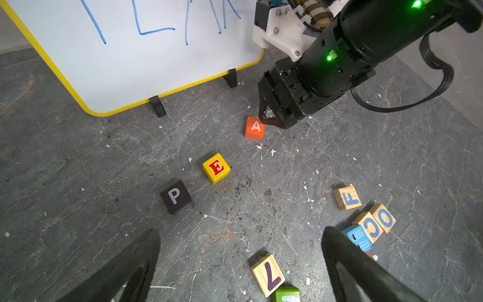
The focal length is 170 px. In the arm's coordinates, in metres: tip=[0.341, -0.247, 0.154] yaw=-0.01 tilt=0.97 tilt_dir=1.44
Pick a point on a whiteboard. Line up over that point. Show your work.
Whiteboard: pixel (136, 60)
Spot straight below the gripper: (222, 240)
Offset right in the picture: about -0.128 m
Offset up in the picture: about 0.196 m
Picture right, in the arm's axes = (cos(yaw), sin(yaw)) = (cos(-0.01), sin(-0.01)) = (1.000, -0.010)
Picture up, in the arm's axes = (-sin(yaw), cos(yaw)) = (0.010, 1.000)
Move = offset right * picture right + offset up * picture up = -0.128 * (1.000, -0.010) + 0.196 * (0.010, 1.000) = (-0.126, 0.197) m
Goal = tip + move = (0.341, -0.247) + (-0.126, 0.197) = (0.215, -0.050) m
Length of the move = sqrt((-0.126)^2 + 0.197^2) = 0.234 m
Lined up to begin with (within 0.02 m)? 0.234 >= 0.02, so no
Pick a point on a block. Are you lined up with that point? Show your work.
Block: pixel (254, 127)
Spot straight below the gripper: (222, 240)
Offset right in the picture: about 0.043 m
Offset up in the picture: about 0.152 m
Picture right, in the arm's axes = (cos(yaw), sin(yaw)) = (cos(-0.01), sin(-0.01)) = (1.000, -0.010)
Picture up, in the arm's axes = (-sin(yaw), cos(yaw)) = (0.010, 1.000)
Move = offset right * picture right + offset up * picture up = 0.043 * (1.000, -0.010) + 0.152 * (0.010, 1.000) = (0.045, 0.152) m
Goal = tip + move = (0.341, -0.247) + (0.045, 0.152) = (0.386, -0.095) m
Length of the move = sqrt(0.045^2 + 0.152^2) = 0.159 m
Lined up (within 0.02 m)? 0.159 >= 0.02, so no
